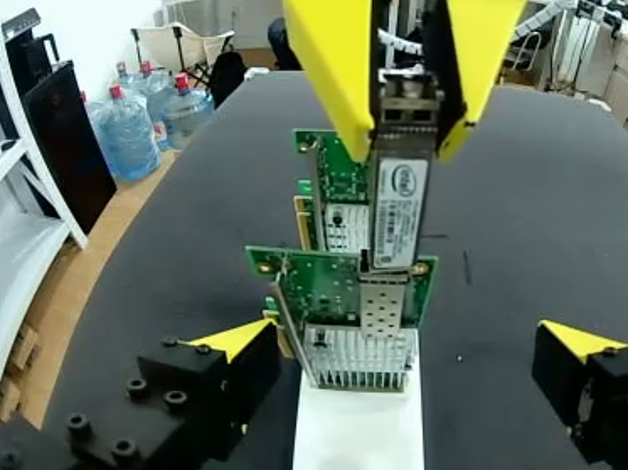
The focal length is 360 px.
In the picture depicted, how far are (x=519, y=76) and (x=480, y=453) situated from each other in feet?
9.34

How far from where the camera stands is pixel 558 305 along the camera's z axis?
24.4cm

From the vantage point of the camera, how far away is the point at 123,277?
0.31m

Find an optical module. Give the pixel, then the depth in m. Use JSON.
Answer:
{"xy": [398, 191], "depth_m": 0.094}

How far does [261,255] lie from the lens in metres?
0.13

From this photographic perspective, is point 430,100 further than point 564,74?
No

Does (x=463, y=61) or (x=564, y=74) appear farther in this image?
(x=564, y=74)

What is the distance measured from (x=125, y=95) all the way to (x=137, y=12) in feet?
3.09

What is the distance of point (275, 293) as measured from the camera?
5.15 inches

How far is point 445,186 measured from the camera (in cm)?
36.0

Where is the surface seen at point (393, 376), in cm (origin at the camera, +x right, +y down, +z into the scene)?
(4.2, 8.3, 19.0)

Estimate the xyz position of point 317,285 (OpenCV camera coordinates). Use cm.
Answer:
(0.1, 1.9, 13.2)

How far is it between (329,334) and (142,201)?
1663mm

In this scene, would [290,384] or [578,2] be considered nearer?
[290,384]

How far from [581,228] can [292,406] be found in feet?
1.08

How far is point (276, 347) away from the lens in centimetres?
11.6

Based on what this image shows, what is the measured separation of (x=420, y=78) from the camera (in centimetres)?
7.7

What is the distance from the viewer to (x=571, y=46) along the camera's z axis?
1.67 metres
